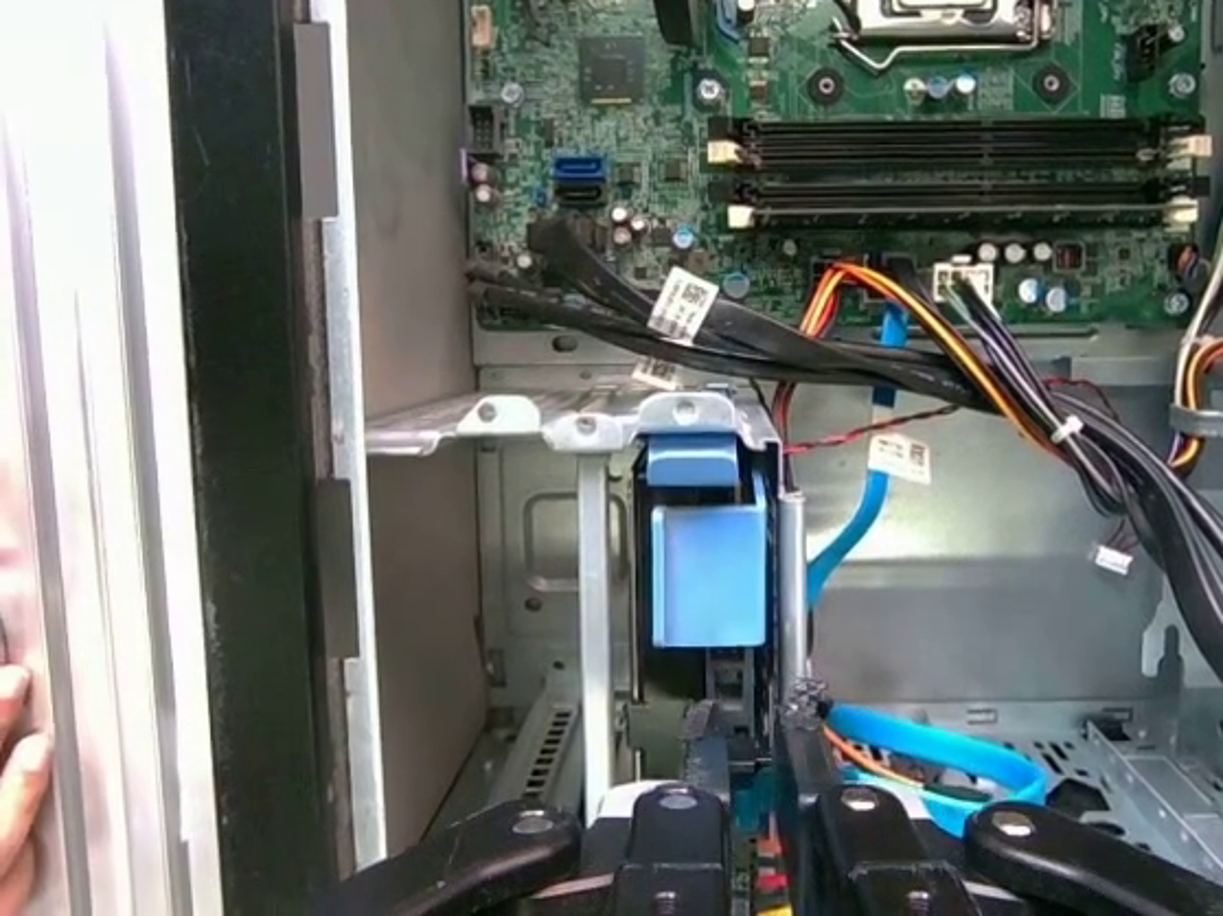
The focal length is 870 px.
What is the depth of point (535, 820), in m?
0.106
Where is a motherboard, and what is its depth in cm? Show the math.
Location: (761, 73)
Edges: (465, 95), (1197, 95)
Apparent size = 1197 − 465 = 732 px
Physical size ≈ 24.3 cm
Depth = focal length × physical size ÷ apparent size = 870 × 24.3 ÷ 732 = 28.9 cm
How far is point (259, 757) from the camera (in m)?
0.147
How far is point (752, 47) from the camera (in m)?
0.285
